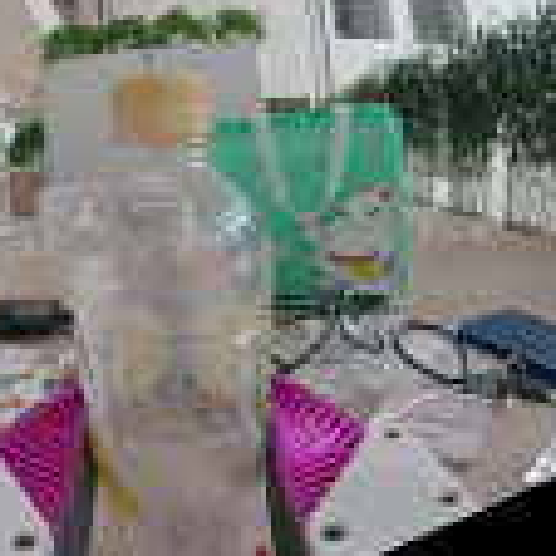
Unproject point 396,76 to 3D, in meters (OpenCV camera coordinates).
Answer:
(1.347, -2.029, 4.086)

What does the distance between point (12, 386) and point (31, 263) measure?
1.792ft

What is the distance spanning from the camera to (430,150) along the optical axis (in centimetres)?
399.4

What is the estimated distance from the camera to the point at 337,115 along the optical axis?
1.637 feet

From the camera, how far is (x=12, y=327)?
44.3 centimetres

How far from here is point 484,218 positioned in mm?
3225

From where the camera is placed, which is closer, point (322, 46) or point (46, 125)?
point (46, 125)

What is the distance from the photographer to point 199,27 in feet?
8.85

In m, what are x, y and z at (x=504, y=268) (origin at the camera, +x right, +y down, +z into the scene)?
(0.415, 0.000, 0.698)

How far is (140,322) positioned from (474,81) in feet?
11.82

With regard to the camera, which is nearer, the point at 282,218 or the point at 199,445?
the point at 199,445

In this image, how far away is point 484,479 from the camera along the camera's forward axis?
23.5 centimetres

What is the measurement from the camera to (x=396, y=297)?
53.4 centimetres

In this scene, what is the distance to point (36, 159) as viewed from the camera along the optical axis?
280.7 centimetres

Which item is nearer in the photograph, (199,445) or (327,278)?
(199,445)

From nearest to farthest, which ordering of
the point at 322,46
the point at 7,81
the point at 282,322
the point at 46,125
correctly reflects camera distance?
the point at 282,322 → the point at 46,125 → the point at 7,81 → the point at 322,46

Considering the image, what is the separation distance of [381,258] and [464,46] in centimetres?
329.0

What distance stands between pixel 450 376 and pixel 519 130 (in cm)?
293.1

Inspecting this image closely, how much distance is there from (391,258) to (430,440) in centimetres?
29.3

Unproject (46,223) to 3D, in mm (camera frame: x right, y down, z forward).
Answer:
(-556, -121, 932)

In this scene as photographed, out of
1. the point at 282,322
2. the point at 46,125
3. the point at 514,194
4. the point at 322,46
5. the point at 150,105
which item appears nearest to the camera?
the point at 150,105

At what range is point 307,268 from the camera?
1.780 ft

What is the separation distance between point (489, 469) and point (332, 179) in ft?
1.25
